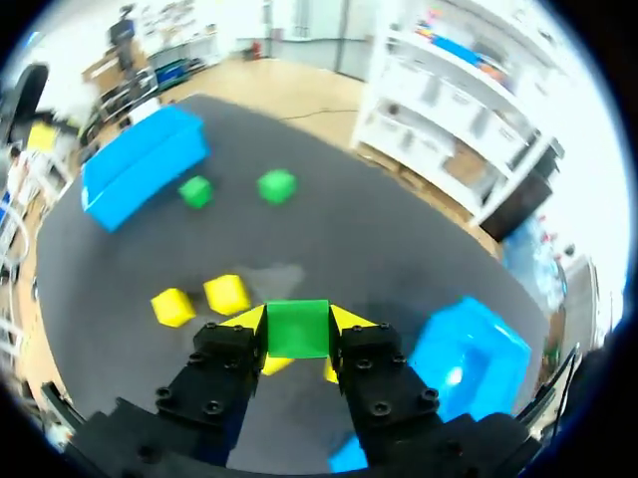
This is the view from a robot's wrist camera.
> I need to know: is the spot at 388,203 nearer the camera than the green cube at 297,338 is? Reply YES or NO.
NO
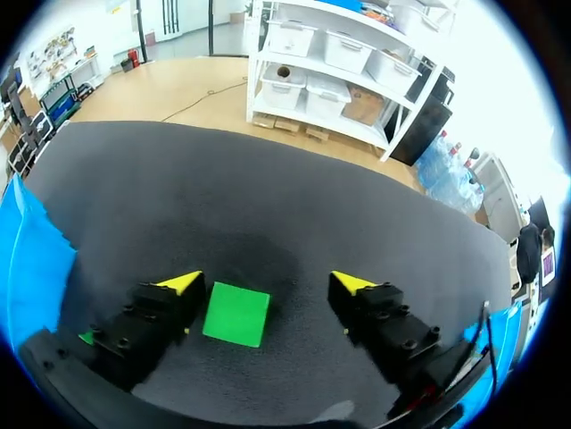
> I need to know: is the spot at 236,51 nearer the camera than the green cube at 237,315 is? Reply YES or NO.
NO
